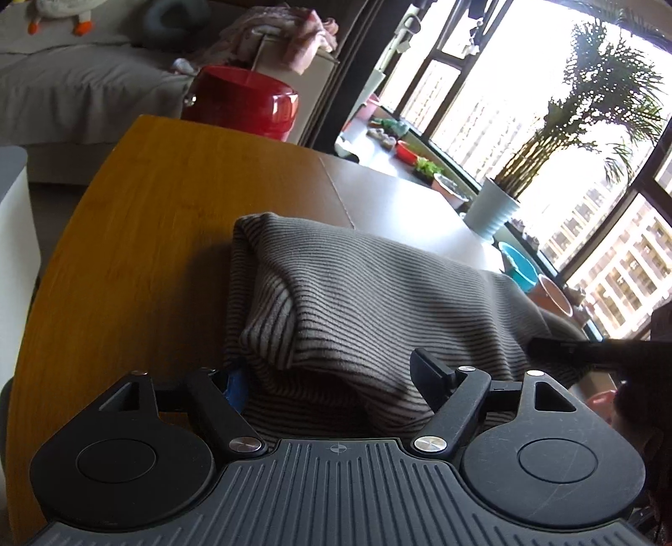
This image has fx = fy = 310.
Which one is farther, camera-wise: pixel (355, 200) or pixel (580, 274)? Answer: Pixel (580, 274).
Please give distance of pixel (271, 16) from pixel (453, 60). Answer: Best guess: 2.804 metres.
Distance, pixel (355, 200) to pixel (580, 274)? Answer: Roughly 2.051 metres in a straight line.
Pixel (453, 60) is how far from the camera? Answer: I'd estimate 2.546 metres.
